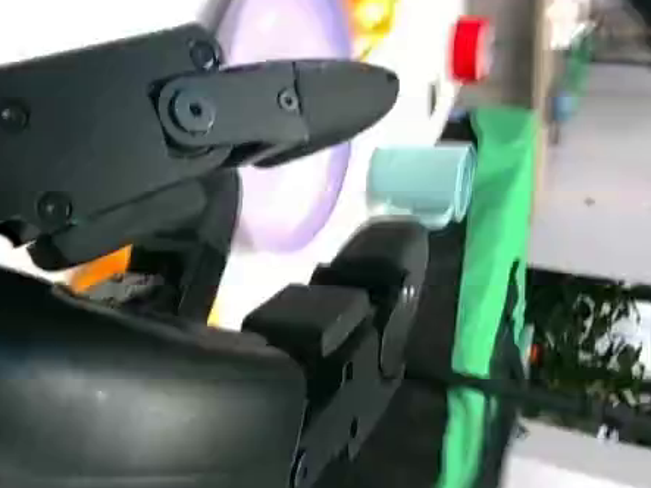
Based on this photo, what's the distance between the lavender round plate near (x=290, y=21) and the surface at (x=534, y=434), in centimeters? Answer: About 239.1 cm
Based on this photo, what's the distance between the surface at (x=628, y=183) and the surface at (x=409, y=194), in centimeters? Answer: About 226.9 cm
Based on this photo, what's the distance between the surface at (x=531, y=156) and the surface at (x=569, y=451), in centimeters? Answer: About 157.6 cm
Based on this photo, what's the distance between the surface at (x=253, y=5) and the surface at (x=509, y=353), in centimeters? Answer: About 117.0 cm
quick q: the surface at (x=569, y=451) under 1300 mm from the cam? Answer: Nope
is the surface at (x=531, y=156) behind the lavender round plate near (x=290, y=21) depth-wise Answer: Yep
